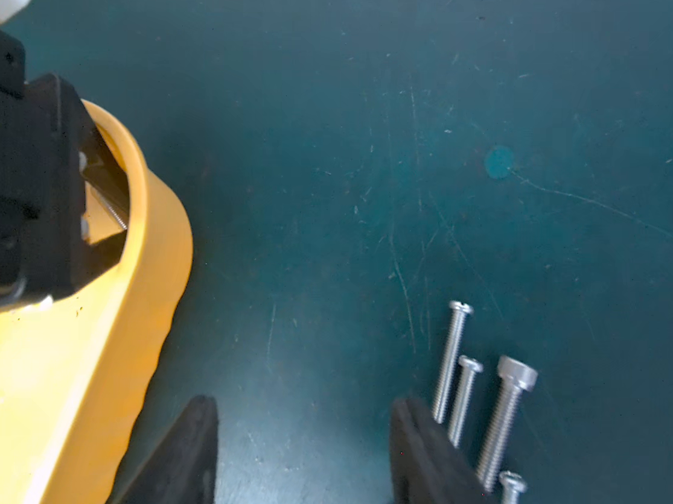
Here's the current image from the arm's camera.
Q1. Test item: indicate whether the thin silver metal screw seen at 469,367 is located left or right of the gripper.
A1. right

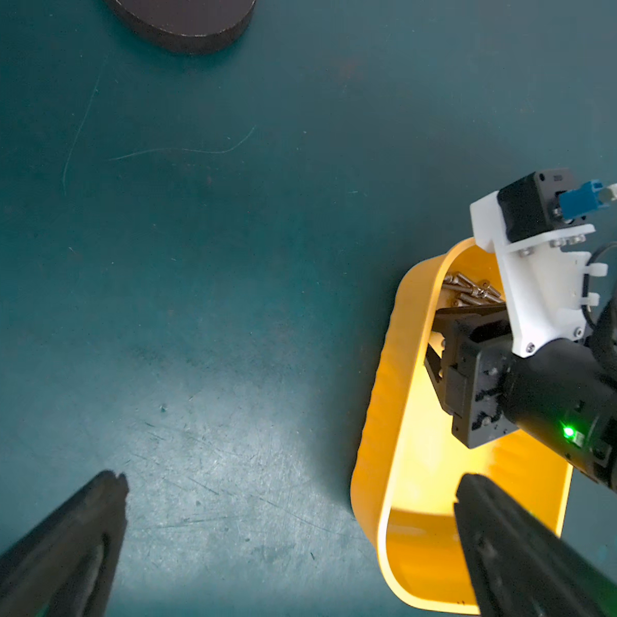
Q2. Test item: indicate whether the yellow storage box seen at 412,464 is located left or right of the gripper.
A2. right

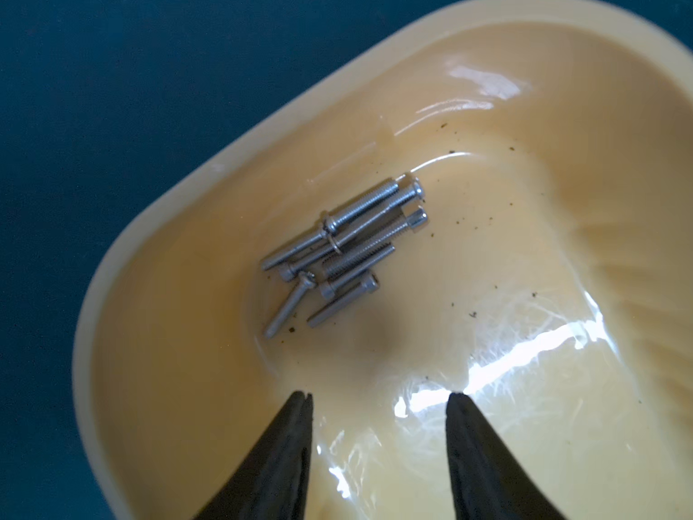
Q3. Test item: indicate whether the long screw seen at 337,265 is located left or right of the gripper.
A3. left

